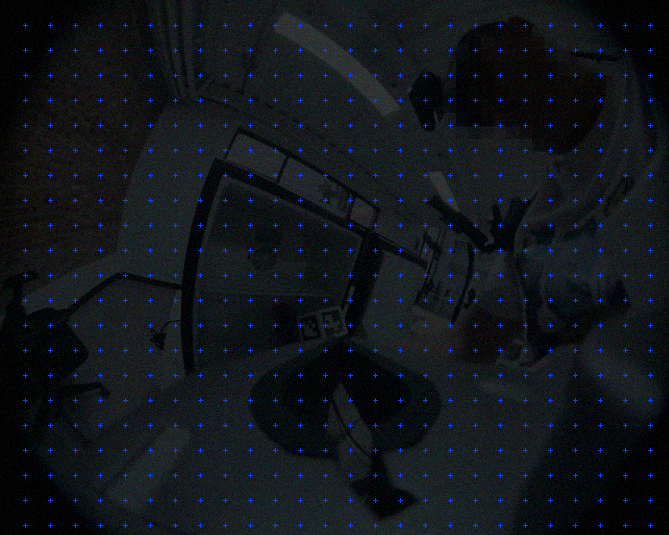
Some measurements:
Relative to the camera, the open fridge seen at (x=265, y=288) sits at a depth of 34 centimetres.
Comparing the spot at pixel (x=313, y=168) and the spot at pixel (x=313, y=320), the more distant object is the spot at pixel (x=313, y=168).
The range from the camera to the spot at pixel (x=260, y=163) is 204 centimetres.
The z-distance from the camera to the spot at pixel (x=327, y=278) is 49 centimetres.
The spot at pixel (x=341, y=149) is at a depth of 226 centimetres.
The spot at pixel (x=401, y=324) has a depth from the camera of 62 centimetres.
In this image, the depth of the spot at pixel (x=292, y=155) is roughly 226 centimetres.
